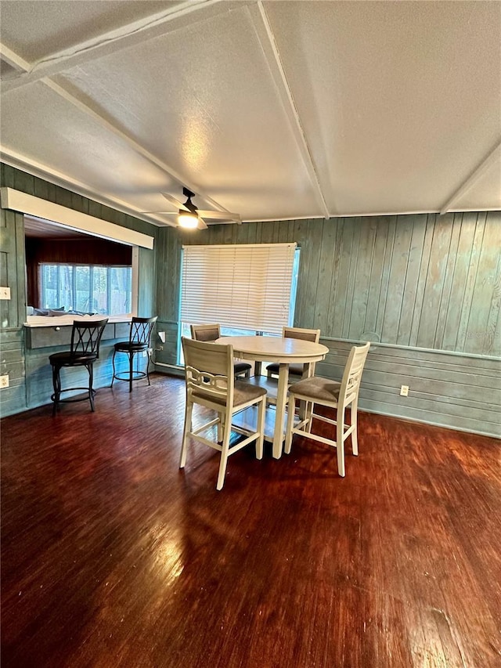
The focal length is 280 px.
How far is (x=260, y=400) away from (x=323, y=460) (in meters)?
0.80

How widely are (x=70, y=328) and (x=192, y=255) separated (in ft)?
6.63

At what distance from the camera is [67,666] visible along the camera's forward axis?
3.15ft

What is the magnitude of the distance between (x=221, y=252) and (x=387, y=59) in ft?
10.3

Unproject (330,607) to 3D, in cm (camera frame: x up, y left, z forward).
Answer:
(-120, -35, 121)

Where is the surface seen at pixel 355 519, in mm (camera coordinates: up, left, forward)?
(-1159, -653, 1723)

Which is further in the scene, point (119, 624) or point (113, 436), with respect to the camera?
point (113, 436)

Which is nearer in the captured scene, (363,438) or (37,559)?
(37,559)

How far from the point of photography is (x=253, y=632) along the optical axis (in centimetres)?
110

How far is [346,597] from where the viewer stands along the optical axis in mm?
1256

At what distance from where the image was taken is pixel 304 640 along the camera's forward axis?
1.08m

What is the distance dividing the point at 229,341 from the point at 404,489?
71.0 inches

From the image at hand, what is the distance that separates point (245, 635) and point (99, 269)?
6466mm

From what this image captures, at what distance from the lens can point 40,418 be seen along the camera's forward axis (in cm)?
278

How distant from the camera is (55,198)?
299 centimetres

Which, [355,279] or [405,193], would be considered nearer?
[405,193]

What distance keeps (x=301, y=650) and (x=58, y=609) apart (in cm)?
99

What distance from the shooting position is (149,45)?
122cm

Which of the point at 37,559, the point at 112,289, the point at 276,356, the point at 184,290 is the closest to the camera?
the point at 37,559

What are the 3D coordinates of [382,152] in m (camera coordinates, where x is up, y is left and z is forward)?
(1.28, -0.93, 1.95)

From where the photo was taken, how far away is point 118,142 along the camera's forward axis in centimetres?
204

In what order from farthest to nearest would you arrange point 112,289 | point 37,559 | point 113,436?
point 112,289 > point 113,436 > point 37,559

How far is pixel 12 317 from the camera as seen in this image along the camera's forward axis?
274 cm
